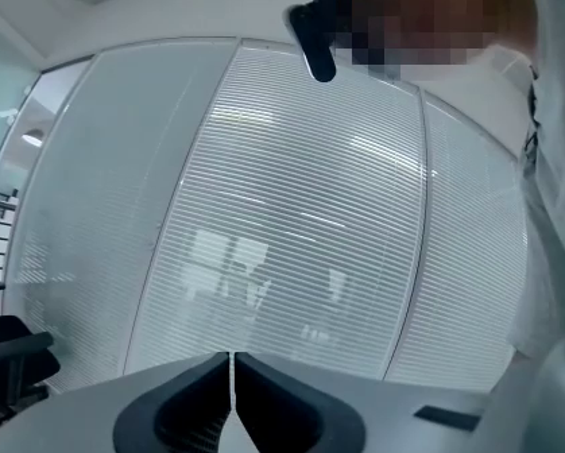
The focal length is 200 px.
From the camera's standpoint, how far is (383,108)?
3.420ft

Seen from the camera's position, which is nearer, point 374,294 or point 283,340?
point 283,340

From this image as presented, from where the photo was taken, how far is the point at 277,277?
2.553 ft

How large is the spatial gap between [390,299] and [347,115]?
0.87 m

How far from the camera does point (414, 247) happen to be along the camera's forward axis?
89.4 cm

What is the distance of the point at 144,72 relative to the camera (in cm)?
92.6

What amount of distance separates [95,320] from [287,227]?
97.6cm

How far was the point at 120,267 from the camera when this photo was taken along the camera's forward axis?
68.1 centimetres

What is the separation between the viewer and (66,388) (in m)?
0.47

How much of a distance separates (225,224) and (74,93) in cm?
151.8

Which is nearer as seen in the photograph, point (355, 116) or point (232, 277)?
point (232, 277)

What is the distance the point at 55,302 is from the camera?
57.3 centimetres

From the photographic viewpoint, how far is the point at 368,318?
79.6 cm

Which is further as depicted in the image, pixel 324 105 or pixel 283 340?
pixel 324 105

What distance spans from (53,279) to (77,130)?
3.004ft

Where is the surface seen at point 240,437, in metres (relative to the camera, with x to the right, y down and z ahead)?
(-0.116, 0.885, 0.581)

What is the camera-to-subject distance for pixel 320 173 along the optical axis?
89.9cm

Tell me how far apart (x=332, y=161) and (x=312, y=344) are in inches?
30.45

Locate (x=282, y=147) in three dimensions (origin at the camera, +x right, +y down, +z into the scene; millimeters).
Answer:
(9, -349, 903)

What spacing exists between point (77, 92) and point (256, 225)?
5.247 feet

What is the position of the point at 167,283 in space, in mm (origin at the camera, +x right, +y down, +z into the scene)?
(-457, 229, 708)
